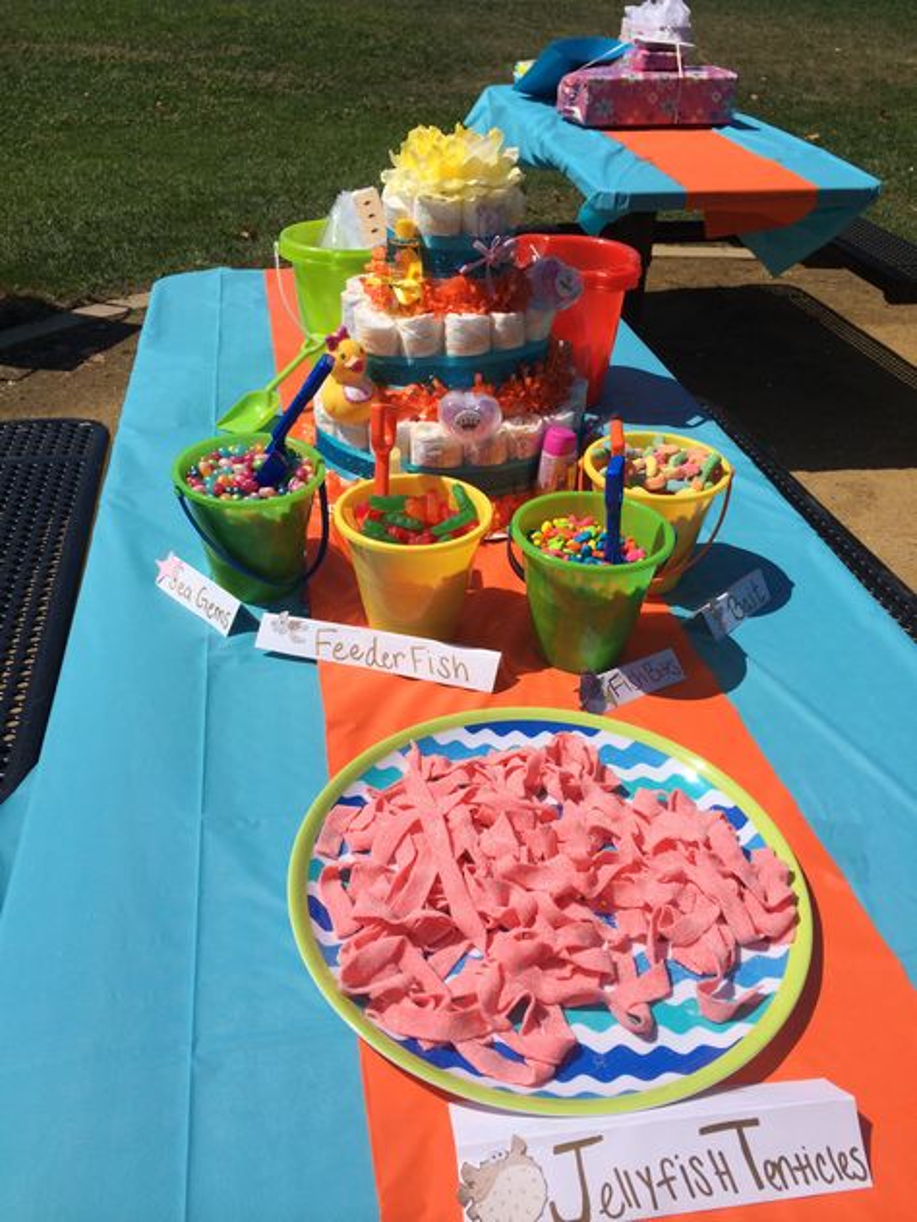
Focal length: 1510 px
<question>which is nearer, the orange plastic bucket at x=594, y=298 or the diaper cake at x=451, y=327</question>
<answer>the diaper cake</answer>
<question>Which is at a greater distance from the camera, the yellow plastic bucket at x=411, y=569 or pixel x=587, y=996?</question>
<answer>the yellow plastic bucket at x=411, y=569</answer>
<question>Find the distance between the green plastic bucket at x=587, y=590 and the camera.</question>
<answer>approximately 1.30 meters</answer>
<question>Depth estimate for pixel x=562, y=679, please.</question>
<answer>approximately 1.36 meters</answer>
<question>Which one is farther, camera-wise: pixel x=844, y=733 or pixel x=436, y=989?</question>
<answer>pixel x=844, y=733</answer>
